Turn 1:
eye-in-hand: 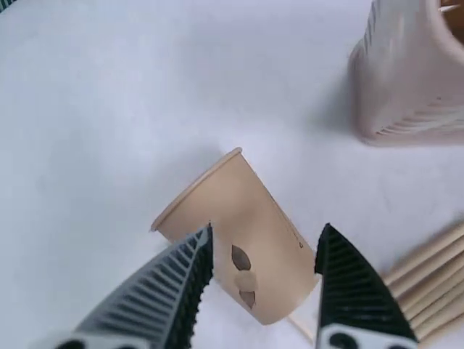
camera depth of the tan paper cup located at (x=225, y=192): 17.3 centimetres
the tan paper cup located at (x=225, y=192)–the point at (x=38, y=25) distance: 24.7 centimetres
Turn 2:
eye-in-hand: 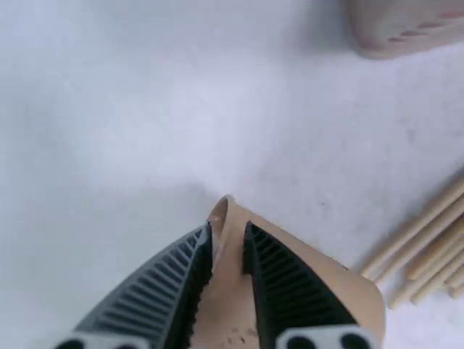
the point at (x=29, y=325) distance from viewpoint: 24.5 centimetres
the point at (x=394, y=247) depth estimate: 17.5 centimetres
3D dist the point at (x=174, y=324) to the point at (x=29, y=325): 22.5 centimetres
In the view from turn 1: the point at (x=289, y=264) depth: 17.8 centimetres
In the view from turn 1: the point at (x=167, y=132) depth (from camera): 25.6 centimetres
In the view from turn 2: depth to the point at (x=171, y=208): 19.9 centimetres
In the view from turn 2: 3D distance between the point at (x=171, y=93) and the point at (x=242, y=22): 5.2 centimetres
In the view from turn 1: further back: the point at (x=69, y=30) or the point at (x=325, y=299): the point at (x=69, y=30)
